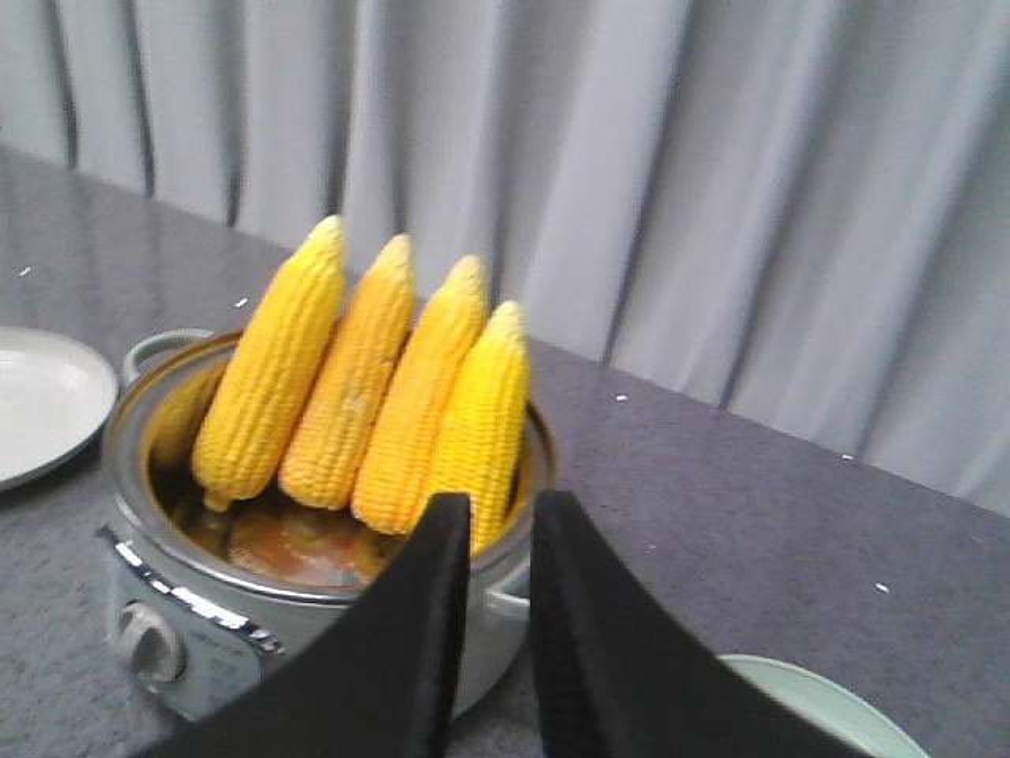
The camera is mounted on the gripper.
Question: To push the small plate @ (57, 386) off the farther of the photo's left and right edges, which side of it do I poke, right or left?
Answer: left

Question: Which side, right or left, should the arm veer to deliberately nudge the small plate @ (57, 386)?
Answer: left

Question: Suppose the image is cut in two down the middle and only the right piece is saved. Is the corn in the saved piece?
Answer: no

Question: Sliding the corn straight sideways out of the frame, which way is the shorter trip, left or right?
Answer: left

